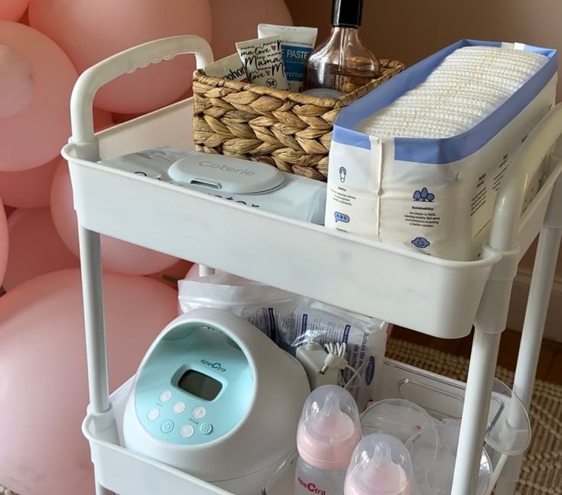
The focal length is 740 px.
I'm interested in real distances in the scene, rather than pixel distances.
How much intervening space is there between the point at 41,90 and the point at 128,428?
0.47 m

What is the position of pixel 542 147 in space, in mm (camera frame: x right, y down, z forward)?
(202, -77, 571)

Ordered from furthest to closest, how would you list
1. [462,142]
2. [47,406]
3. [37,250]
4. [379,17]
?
[379,17] → [37,250] → [47,406] → [462,142]

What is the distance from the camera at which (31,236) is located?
47.1 inches

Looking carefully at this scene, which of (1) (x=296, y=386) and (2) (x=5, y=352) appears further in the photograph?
(2) (x=5, y=352)

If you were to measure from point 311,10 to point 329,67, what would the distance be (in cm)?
83

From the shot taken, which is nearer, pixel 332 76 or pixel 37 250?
pixel 332 76

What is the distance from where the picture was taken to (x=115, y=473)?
815 millimetres

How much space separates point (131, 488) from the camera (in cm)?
81

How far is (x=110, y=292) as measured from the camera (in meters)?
1.12

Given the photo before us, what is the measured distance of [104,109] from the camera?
1.14 m

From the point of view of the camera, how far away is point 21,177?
3.74 ft

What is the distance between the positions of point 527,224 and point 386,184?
0.59 ft

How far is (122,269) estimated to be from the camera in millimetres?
1151

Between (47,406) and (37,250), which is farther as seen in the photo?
(37,250)

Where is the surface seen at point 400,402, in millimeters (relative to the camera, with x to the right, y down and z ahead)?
(140, 182, 868)

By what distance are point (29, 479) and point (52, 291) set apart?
27cm

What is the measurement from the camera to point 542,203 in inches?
27.8

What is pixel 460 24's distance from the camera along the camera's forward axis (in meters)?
1.39

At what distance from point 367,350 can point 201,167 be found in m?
0.32

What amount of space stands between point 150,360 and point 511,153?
1.50ft

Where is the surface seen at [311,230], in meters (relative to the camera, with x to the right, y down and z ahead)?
(0.02, -0.01, 0.58)

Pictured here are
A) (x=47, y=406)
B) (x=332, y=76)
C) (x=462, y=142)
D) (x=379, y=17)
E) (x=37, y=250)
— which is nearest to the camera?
(x=462, y=142)
